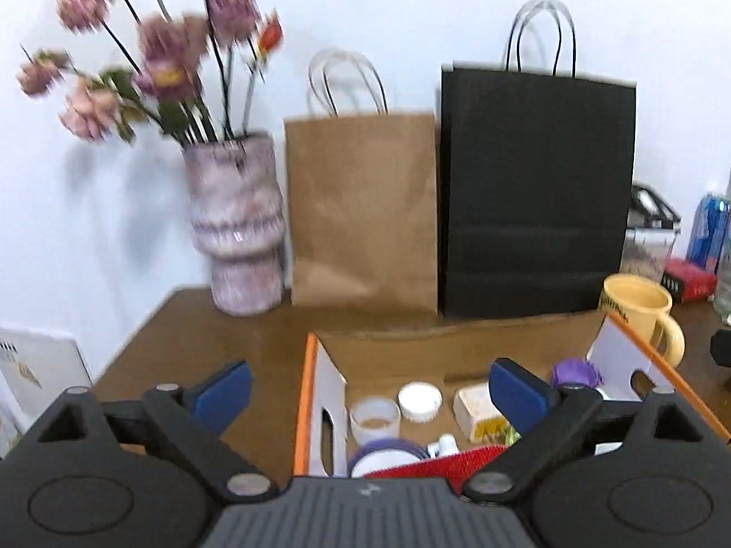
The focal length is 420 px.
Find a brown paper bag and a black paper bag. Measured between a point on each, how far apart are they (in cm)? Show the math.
Brown paper bag: pixel (360, 173), depth ≈ 52.9 cm
Black paper bag: pixel (535, 153), depth ≈ 46.1 cm
Difference across the image ≈ 21.2 cm
Depth difference = 52.9 - 46.1 = 6.8 cm
Total distance = √(difference across the image² + depth difference²) = √(21.2² + 6.8²) = 22.3 cm
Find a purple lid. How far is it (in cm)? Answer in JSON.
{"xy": [569, 371], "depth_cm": 38.7}
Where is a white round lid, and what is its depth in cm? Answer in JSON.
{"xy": [418, 399], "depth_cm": 37.4}
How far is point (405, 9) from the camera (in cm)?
49.0
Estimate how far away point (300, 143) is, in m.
0.539
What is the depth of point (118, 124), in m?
0.403
